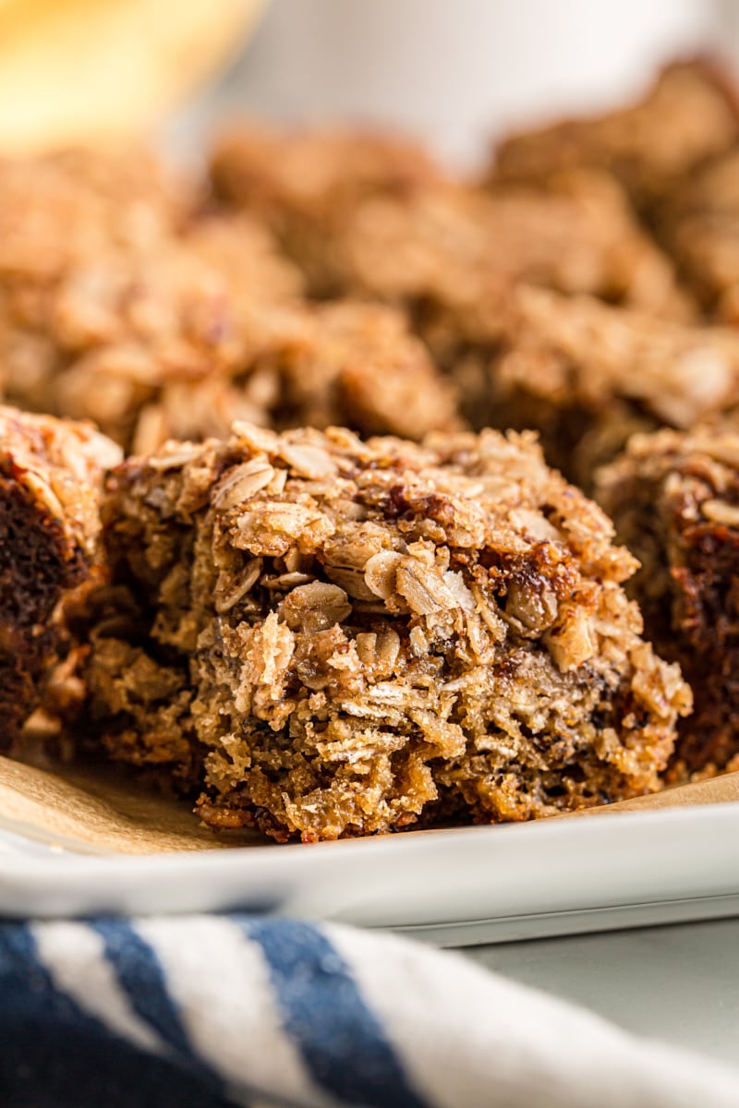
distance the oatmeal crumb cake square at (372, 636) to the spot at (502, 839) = 29 millimetres
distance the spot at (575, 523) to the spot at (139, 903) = 66 millimetres
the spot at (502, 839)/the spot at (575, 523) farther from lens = the spot at (575, 523)
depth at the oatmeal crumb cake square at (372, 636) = 193 millimetres
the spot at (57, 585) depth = 210 millimetres
